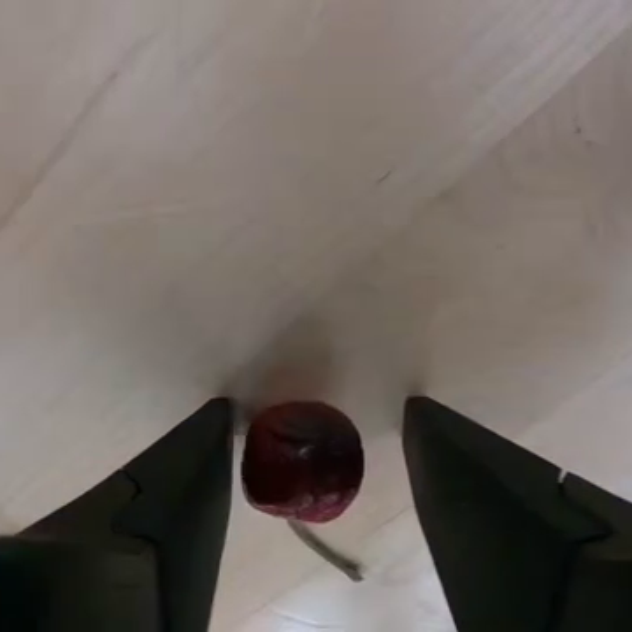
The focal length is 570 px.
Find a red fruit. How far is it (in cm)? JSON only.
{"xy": [302, 460], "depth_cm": 9.6}
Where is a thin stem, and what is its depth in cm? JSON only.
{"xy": [327, 553], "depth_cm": 12.5}
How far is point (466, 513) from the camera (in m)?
0.078
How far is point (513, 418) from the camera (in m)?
0.109
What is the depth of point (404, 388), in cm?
10.7
